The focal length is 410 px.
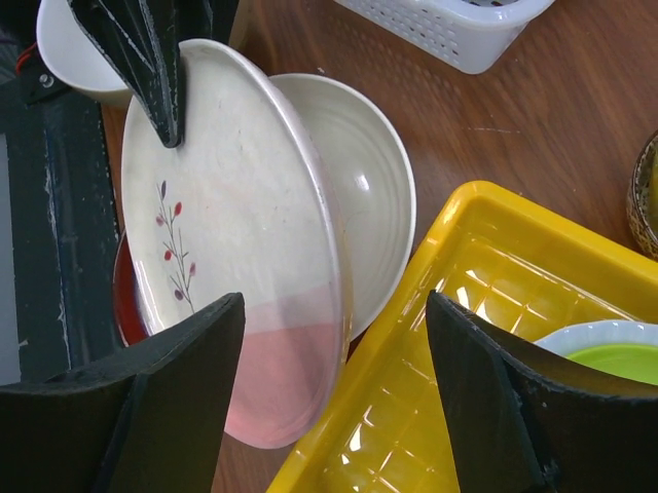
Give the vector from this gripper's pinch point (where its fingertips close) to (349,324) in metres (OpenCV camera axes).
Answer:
(0.006, 0.010, 0.011)

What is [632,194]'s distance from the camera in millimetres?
238

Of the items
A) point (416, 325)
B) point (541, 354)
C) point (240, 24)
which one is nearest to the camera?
point (541, 354)

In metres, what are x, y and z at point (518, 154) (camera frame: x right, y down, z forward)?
(0.141, -0.076, 0.312)

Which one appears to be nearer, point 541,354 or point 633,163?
point 541,354

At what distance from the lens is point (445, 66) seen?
343 mm

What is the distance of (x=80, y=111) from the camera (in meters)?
0.415

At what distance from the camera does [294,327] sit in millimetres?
178

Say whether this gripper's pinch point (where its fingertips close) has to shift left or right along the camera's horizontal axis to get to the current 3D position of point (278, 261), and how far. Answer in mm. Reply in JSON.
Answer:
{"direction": "left", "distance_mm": 24}

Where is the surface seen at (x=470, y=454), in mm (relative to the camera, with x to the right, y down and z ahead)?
(33, 51, 101)

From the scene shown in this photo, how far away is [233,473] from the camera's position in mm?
298

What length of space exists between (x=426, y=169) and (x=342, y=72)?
123 mm

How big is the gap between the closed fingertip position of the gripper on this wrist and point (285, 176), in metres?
0.053

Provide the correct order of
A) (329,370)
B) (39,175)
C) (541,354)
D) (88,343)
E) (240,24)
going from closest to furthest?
(541,354) → (329,370) → (240,24) → (88,343) → (39,175)

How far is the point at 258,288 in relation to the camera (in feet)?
0.636

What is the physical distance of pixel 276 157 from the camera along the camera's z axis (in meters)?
0.163

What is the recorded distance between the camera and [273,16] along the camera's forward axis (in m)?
0.396

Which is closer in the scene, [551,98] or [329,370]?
[329,370]

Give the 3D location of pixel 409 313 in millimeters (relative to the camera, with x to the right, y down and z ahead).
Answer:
(47, 40, 264)

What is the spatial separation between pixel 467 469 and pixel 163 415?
76mm

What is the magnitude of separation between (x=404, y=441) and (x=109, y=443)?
0.250m

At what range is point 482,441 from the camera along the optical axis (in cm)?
9.2

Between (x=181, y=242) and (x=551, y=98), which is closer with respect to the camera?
(x=181, y=242)

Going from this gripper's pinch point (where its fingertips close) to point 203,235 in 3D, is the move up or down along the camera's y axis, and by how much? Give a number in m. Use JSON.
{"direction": "up", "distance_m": 0.027}

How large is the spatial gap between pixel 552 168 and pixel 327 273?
236 mm

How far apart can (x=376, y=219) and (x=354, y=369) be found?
0.326 ft

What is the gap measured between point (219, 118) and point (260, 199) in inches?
1.77
